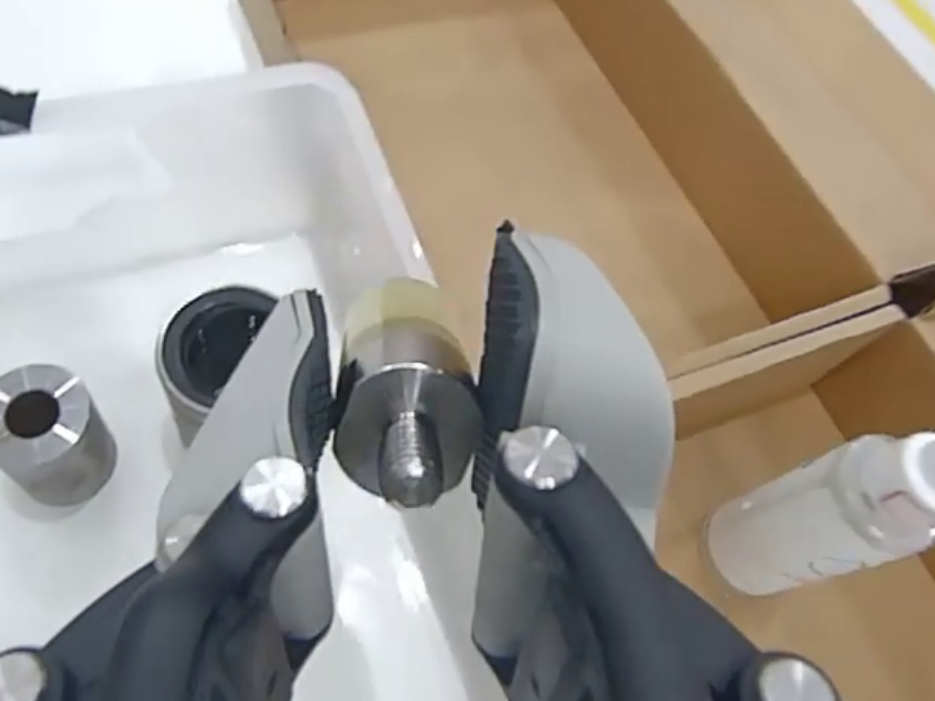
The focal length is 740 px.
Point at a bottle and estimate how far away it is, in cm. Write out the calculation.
Location: (869, 501)
Endpoints: (851, 442), (889, 560)
Apparent span = sqrt((889 - 851)^2 + (560 - 442)^2) = 124 px
Real span ≈ 4.0 cm
Depth = focal length * real span / apparent span = 740 * 4.0 / 124 = 23.9 cm
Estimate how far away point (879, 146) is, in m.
0.496
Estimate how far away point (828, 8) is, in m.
0.557
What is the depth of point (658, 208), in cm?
41.1
